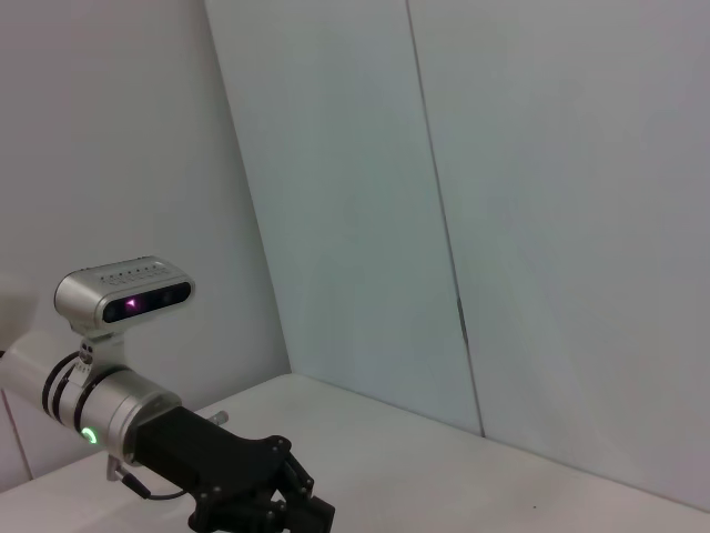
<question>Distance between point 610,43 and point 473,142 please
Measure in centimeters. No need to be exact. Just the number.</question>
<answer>15</answer>
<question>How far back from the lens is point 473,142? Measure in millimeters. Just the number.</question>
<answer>597</answer>
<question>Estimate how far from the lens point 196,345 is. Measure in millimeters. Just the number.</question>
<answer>970</answer>
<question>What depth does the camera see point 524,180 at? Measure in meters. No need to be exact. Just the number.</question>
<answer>0.56</answer>
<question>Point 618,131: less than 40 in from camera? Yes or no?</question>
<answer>yes</answer>
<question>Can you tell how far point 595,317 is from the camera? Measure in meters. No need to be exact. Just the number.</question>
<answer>0.54</answer>
